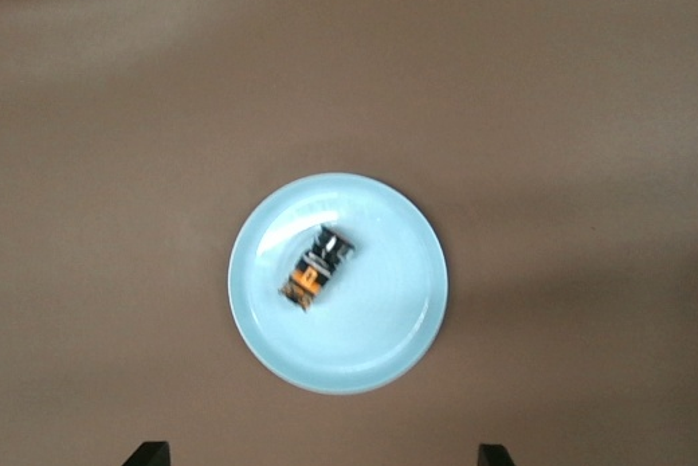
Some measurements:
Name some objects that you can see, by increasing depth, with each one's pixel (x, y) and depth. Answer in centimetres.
1. small black orange bottle: [314, 269]; 42.2 cm
2. light blue plate: [383, 309]; 45.3 cm

